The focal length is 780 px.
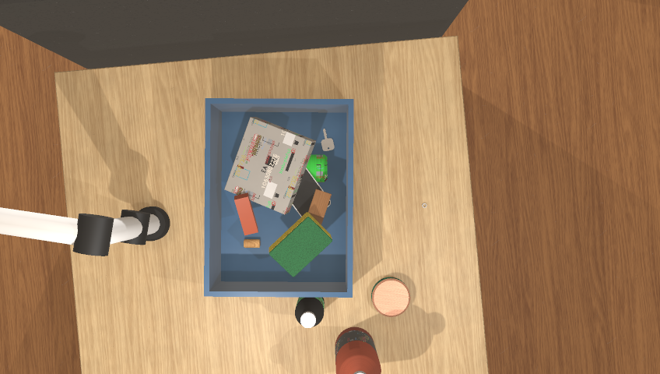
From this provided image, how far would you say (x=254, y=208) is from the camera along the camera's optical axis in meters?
1.733

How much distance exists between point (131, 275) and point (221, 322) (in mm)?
228

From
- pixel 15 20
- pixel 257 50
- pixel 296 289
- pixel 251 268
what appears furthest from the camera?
pixel 257 50

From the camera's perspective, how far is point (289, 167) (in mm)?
1588

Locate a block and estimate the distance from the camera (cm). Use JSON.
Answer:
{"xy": [319, 205], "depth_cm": 160.5}

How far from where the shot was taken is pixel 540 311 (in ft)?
8.150

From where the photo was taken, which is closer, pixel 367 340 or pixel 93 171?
pixel 367 340

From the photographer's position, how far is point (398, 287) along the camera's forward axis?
1701 mm

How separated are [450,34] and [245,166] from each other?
1.135 m

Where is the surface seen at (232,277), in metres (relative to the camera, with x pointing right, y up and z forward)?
(-0.218, -0.202, 1.733)

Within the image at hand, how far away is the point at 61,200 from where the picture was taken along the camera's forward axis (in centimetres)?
248.5

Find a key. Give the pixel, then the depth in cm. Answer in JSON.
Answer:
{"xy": [327, 142], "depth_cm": 173.1}

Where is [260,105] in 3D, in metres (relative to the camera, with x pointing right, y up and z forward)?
(-0.144, 0.168, 1.599)

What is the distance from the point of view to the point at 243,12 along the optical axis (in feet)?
5.107

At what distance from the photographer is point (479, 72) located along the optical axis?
2.486 m

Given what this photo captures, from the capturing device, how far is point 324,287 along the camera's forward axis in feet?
5.394

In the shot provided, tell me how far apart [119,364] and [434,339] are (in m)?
0.707

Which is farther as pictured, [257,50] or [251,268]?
[257,50]

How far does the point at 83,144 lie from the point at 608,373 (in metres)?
1.765
